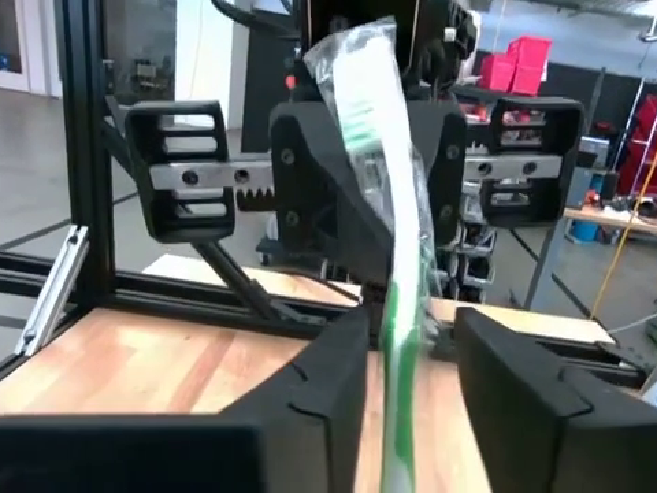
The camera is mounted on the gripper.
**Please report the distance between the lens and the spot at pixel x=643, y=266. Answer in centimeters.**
Approx. 349.8cm

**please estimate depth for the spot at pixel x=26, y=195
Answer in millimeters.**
Approx. 3355mm

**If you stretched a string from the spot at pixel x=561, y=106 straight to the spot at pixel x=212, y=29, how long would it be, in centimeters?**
Approx. 489.1cm

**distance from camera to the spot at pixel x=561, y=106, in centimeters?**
Approx. 17.3cm

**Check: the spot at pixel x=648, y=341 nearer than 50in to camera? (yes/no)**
No

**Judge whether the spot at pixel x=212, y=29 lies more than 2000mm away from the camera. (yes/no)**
Yes

